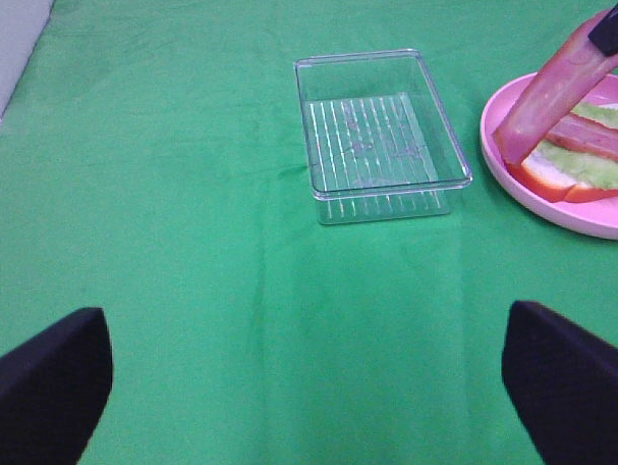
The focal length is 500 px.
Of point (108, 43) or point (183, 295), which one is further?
point (108, 43)

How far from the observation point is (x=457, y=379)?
0.365 meters

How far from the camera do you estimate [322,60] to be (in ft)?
1.698

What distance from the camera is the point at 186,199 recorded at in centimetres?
46.8

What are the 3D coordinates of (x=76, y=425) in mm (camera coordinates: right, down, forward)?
(-48, 39, 106)

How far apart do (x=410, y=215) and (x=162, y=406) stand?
0.254 meters

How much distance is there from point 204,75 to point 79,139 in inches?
6.13

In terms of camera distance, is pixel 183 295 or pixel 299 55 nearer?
pixel 183 295

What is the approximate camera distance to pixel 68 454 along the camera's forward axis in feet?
0.339

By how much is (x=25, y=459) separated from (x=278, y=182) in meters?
0.401

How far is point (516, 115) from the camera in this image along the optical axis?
411 millimetres

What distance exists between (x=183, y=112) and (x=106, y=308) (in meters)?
0.237

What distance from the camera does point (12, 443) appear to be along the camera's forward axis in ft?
0.276

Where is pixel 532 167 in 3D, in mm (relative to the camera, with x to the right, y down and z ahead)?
(202, -59, 455)

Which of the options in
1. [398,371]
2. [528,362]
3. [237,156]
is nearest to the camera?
[528,362]

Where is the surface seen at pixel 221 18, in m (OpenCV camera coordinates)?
(-0.115, -0.281, 0.652)

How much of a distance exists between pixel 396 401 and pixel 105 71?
0.486 meters

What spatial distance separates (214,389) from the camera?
14.34 inches

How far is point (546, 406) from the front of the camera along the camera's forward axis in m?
0.106

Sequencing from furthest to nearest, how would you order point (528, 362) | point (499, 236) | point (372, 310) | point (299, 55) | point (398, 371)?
1. point (299, 55)
2. point (499, 236)
3. point (372, 310)
4. point (398, 371)
5. point (528, 362)

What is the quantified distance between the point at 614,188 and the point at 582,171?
2.8 cm

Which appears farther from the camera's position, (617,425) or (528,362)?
(528,362)

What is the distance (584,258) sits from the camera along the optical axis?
0.424 meters
